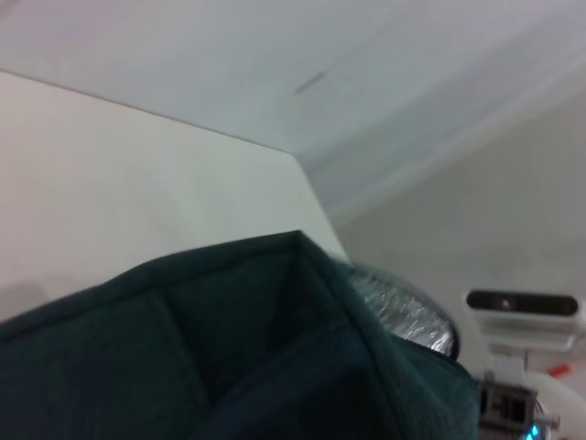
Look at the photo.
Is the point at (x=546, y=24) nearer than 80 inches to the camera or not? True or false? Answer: True.
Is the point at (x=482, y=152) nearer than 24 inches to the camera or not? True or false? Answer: False.
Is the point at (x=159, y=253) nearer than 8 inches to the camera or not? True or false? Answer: False.
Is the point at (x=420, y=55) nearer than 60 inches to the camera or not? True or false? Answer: True.
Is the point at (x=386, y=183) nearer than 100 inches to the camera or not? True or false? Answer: True.
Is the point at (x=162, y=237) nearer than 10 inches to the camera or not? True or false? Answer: False.
